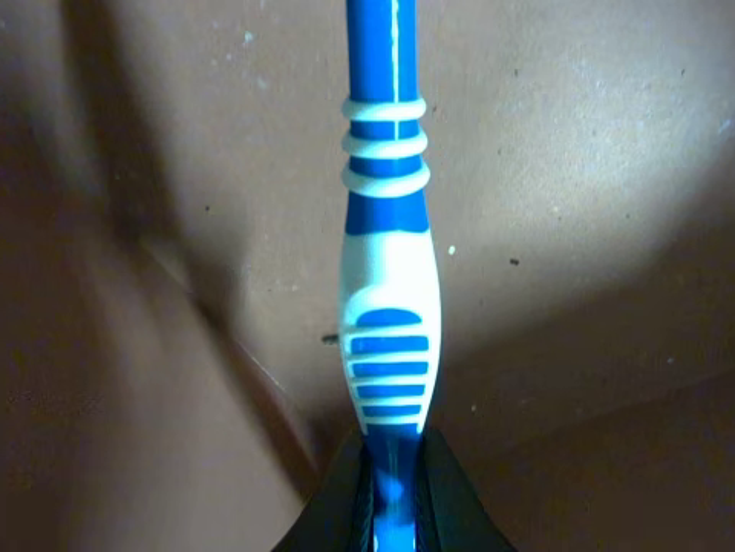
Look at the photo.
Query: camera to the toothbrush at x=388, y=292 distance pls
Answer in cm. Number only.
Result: 6.7
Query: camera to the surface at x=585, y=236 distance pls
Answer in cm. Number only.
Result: 12.2
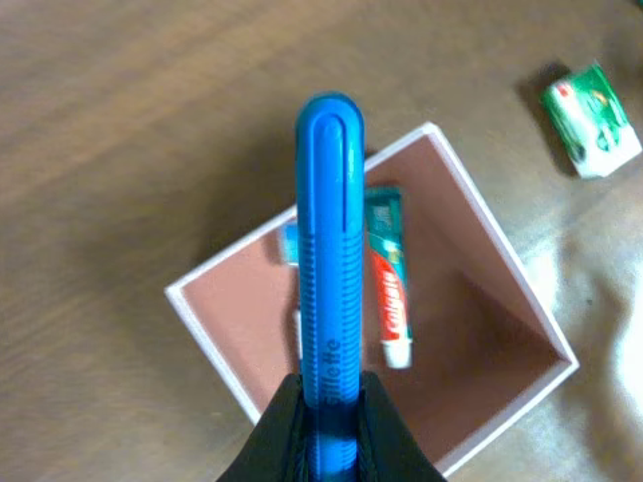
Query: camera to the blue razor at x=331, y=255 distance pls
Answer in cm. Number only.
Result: 7.0
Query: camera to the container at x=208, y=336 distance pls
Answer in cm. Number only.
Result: 25.3
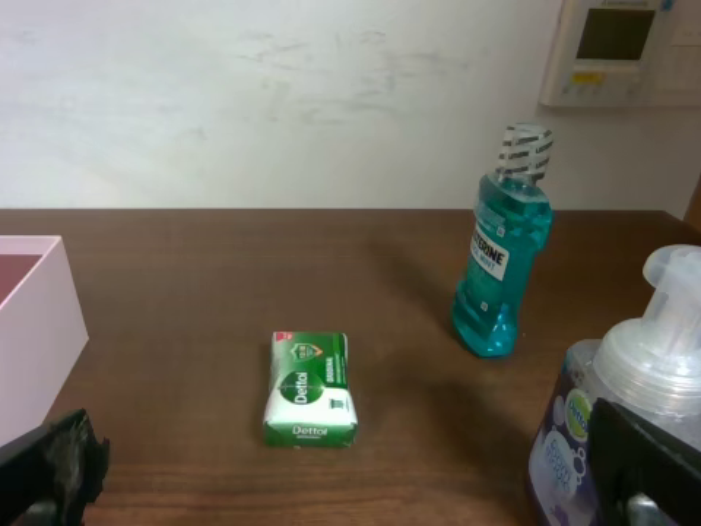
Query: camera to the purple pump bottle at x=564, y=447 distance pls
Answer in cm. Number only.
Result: 24.2
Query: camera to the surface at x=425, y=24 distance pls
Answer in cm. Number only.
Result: 54.2
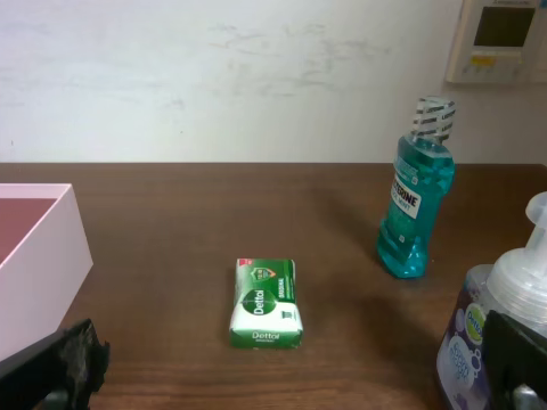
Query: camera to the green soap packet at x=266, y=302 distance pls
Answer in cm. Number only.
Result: 30.1
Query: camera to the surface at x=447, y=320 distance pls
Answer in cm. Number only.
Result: 33.2
